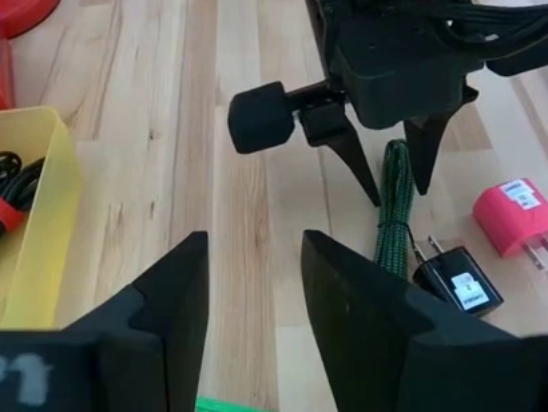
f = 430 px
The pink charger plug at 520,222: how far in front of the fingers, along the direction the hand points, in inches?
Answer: About 5.8 in.
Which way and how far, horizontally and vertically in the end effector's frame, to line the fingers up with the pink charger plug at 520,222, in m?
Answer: Right by 0.179 m and down by 0.065 m.
